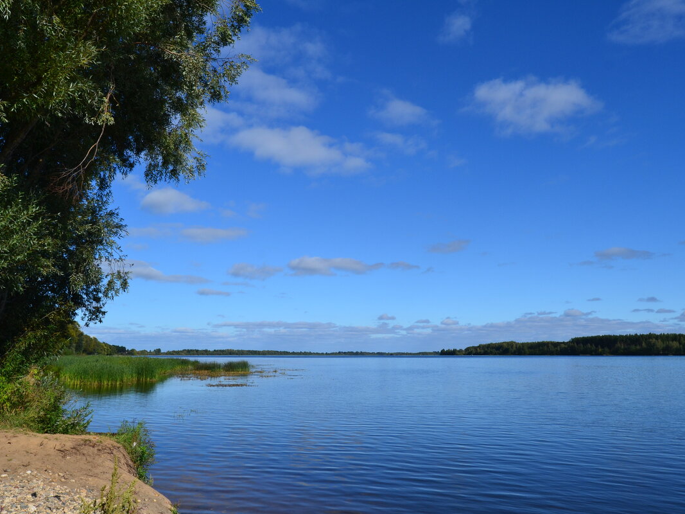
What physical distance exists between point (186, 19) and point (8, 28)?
645 cm

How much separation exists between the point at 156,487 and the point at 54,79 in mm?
11969

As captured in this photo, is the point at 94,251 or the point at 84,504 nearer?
the point at 84,504

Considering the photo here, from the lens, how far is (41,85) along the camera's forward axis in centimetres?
1370

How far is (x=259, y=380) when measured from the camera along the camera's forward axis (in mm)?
62099

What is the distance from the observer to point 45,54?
13.6 meters

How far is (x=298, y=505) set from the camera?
46.1 ft

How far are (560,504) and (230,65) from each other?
17.8 metres

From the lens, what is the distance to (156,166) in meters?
20.2

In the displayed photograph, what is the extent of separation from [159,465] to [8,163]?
11386mm

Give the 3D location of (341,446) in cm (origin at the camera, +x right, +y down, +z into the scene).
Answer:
(-6, 831, 2259)

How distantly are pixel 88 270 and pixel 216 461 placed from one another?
840cm

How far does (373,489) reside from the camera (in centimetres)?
1581

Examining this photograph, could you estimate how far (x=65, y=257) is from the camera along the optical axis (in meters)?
18.0

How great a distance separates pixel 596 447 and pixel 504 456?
16.3 feet

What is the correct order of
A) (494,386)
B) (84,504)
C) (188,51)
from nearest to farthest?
(84,504)
(188,51)
(494,386)

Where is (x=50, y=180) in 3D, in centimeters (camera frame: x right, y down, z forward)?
(-1008, -262, 1769)

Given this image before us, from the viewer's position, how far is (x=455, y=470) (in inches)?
722

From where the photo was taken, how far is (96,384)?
4740cm

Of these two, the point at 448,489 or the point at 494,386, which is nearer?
the point at 448,489

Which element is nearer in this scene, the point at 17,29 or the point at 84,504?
the point at 84,504

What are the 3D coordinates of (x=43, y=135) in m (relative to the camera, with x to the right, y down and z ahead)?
(-10.16, -4.14, 17.44)

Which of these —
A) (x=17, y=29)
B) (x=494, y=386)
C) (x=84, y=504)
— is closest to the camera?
(x=84, y=504)
